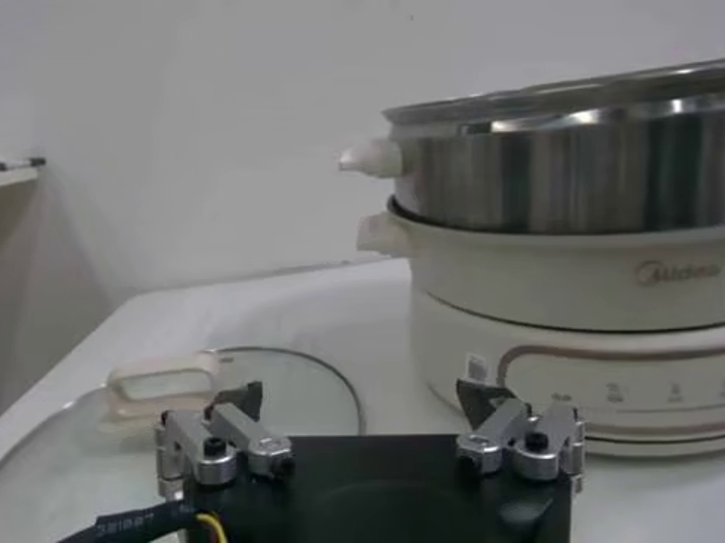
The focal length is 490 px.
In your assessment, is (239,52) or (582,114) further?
(239,52)

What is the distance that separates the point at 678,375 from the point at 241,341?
399mm

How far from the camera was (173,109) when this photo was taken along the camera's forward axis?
657 millimetres

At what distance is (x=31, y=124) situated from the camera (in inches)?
25.76

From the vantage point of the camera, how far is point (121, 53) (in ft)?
2.071

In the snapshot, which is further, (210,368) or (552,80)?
(552,80)

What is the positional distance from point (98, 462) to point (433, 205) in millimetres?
310

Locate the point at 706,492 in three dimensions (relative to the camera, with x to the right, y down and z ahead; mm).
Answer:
(191, 123, 277)

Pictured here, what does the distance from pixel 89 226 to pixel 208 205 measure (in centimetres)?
18.6

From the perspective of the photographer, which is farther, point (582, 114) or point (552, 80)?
point (552, 80)

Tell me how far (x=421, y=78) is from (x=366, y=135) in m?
0.103

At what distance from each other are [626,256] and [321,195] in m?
0.503

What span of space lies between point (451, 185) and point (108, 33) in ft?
1.877

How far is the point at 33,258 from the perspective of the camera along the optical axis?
71.4cm

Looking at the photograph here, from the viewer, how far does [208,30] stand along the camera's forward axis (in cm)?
62.7

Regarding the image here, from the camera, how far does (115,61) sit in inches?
24.94

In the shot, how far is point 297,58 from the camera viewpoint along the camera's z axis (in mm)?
644

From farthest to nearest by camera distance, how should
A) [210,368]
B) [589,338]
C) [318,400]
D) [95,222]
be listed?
[95,222] → [318,400] → [210,368] → [589,338]

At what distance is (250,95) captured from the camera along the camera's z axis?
0.656 metres

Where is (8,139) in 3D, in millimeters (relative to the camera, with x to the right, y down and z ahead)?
(-505, -188, 658)

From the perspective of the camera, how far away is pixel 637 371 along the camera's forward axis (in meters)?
0.272

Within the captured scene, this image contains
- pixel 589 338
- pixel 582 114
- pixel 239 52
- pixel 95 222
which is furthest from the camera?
pixel 95 222

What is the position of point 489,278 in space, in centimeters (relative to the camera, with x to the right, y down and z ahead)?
(7.6, 0.4, 29.8)
